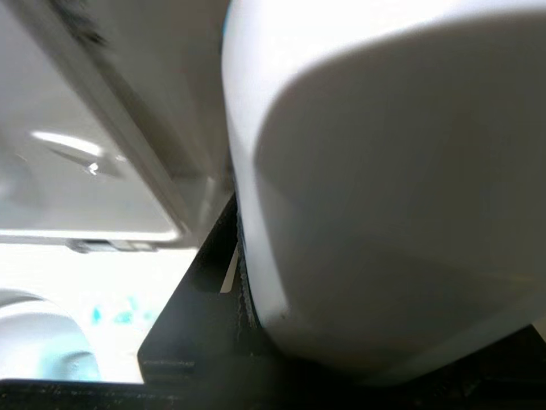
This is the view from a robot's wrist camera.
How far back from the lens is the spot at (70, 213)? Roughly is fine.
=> 0.37 meters
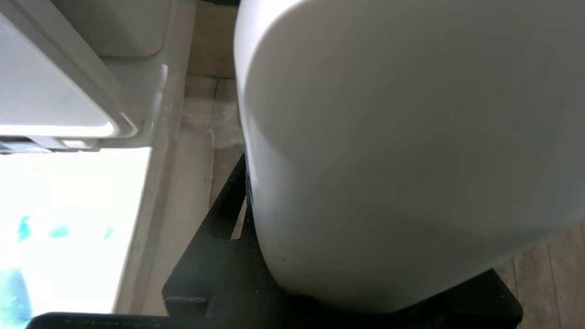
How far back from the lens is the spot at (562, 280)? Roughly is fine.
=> 0.64 meters
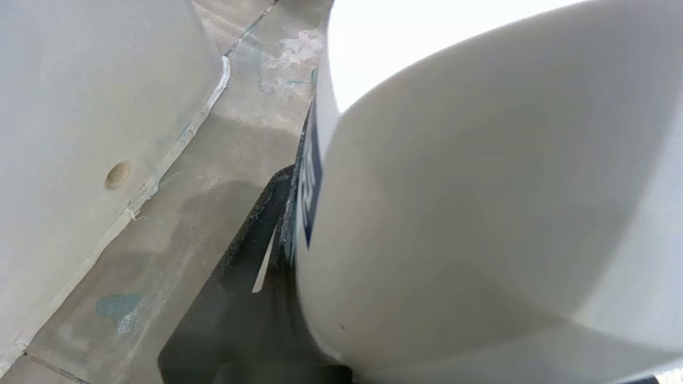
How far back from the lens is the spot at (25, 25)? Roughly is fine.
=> 0.14 meters
